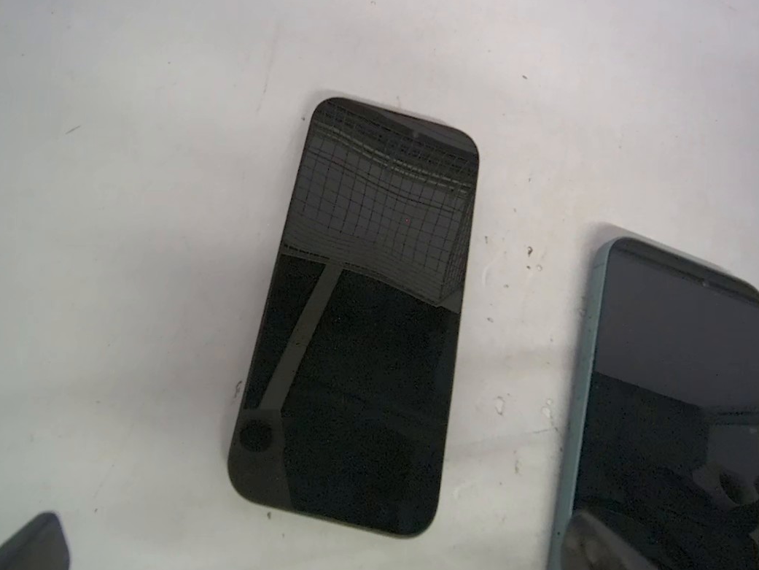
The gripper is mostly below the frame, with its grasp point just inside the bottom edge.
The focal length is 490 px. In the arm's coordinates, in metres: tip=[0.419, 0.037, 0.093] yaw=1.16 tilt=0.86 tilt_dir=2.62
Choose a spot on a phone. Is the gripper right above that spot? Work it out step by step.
Phone: at (348, 387)
Where the gripper would land: (284, 521)
Offset right in the picture ≈ 0.022 m
Offset up in the picture ≈ 0.040 m
Picture right, in the arm's axes = (cos(yaw), sin(yaw)) = (cos(1.16), sin(1.16)) = (0.399, 0.917)
Picture up, in the arm's axes = (-sin(yaw), cos(yaw)) = (-0.917, 0.399)
Move = offset right · picture right + offset up · picture up = 0.022 · (0.399, 0.917) + 0.040 · (-0.917, 0.399) = (-0.028, 0.036) m
Goal = tip + move = (0.419, 0.037) + (-0.028, 0.036) = (0.391, 0.073) m
Length of the move = √((-0.028)² + 0.036²) = 0.046 m
Lined up (within 0.02 m)? 0.046 ≥ 0.02, so no
